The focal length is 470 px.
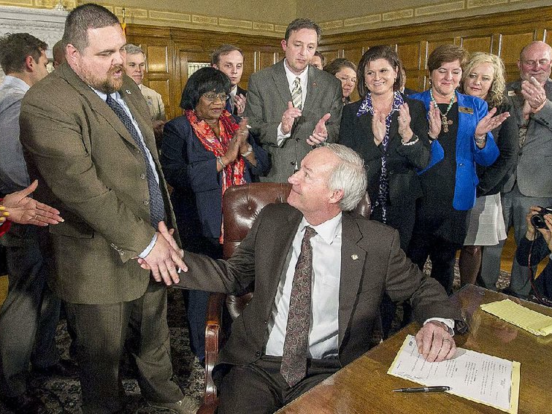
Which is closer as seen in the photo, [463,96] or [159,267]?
[159,267]

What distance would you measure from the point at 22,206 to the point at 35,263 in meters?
0.64

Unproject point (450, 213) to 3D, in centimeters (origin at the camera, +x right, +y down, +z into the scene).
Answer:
(101, 4, 273)

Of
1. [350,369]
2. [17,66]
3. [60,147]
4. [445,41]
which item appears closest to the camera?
[350,369]

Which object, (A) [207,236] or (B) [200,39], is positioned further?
(B) [200,39]

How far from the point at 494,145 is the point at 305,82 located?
1.17 meters

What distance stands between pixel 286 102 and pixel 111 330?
5.51 ft

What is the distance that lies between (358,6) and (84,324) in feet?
24.0

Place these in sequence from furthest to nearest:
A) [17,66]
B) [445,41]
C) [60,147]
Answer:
[445,41] > [17,66] > [60,147]

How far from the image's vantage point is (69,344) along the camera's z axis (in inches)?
114

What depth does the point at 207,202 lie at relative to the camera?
8.12 ft

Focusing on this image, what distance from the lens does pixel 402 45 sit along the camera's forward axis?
7.36 meters

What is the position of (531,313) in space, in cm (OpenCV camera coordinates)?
(84, 35, 156)

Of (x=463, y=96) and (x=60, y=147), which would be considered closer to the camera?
(x=60, y=147)

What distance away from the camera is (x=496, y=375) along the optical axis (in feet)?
3.96

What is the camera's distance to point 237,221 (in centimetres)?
197

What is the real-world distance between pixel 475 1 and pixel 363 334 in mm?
6394

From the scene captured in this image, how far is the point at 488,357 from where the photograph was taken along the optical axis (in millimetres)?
1297

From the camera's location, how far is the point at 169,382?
2.15 meters

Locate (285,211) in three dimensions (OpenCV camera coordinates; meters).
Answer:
(0.03, 0.02, 1.76)

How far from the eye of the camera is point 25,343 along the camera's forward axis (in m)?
2.18

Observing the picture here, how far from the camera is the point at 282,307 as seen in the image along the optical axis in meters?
1.64

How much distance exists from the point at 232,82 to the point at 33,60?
1.44 meters
